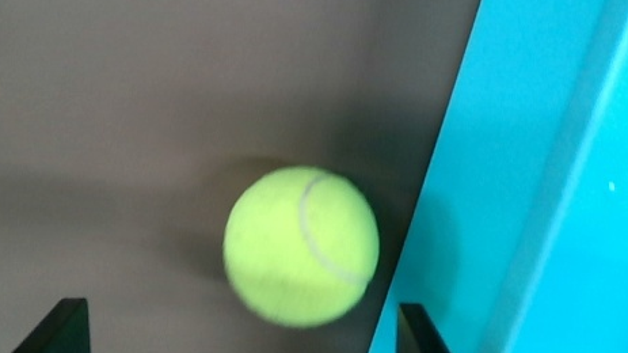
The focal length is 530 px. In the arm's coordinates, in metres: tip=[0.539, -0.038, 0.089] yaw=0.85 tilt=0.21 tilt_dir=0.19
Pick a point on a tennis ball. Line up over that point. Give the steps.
Tennis ball: at (303, 245)
Where the gripper would land: (229, 225)
Offset right in the picture ≈ 0.028 m
Offset up in the picture ≈ -0.002 m
Picture right, in the arm's axes = (cos(yaw), sin(yaw)) = (cos(0.85), sin(0.85)) = (0.660, 0.751)
Picture up, in the arm's axes = (-sin(yaw), cos(yaw)) = (-0.751, 0.660)
Move = offset right × picture right + offset up × picture up = 0.028 × (0.660, 0.751) + (-0.002) × (-0.751, 0.660) = (0.020, 0.020) m
New position = tip + move = (0.539, -0.038) + (0.020, 0.020) = (0.559, -0.018) m
Distance to move = √(0.020² + 0.020²) = 0.028 m
Lined up to begin with (within 0.02 m)? 0.028 ≥ 0.02, so no
